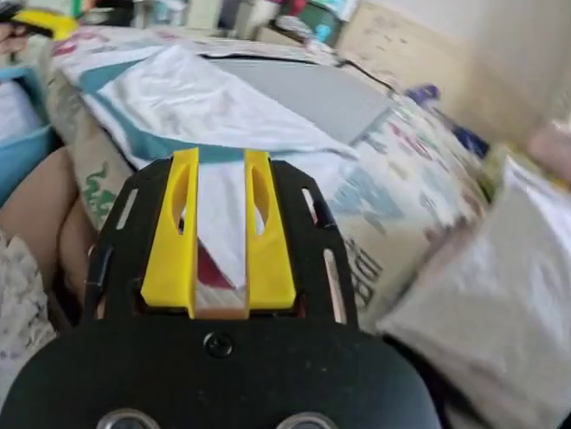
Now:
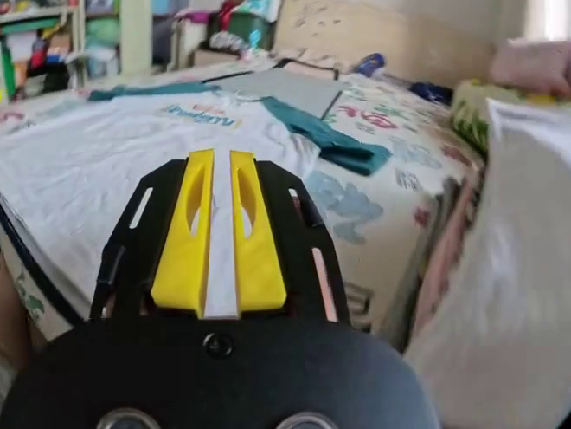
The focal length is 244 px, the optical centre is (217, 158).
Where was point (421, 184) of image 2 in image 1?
[438, 212]
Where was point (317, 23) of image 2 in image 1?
[384, 37]
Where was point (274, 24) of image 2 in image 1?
[344, 24]
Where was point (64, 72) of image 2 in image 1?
[130, 10]
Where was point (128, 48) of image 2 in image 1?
[198, 4]
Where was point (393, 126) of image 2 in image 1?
[429, 157]
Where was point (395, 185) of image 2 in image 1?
[418, 203]
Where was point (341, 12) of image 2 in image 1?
[410, 34]
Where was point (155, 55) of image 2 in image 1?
[221, 18]
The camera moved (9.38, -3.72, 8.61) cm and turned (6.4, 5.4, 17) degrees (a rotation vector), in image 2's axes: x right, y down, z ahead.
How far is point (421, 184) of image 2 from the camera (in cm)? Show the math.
Match in image 1: (438, 212)
Lens distortion: too large to triangulate
Depth by eye: about 47.1 cm
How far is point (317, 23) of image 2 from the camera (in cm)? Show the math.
Match in image 1: (384, 37)
Lens distortion: too large to triangulate
Depth by eye: about 255.0 cm
